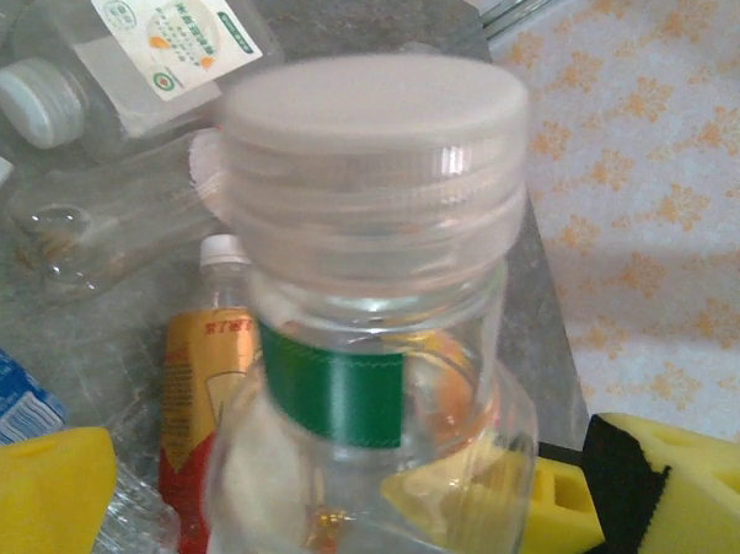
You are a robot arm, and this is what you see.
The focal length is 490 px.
- Which way along the left-right axis of the frame is the hand from the white-topped bottle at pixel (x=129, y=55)?
- Right.
- Is the white cap at pixel (x=39, y=100) currently to the right of your hand?
- No.
- For the gripper to back away from the white-topped bottle, is the correct image-space direction up or down?
- Down.
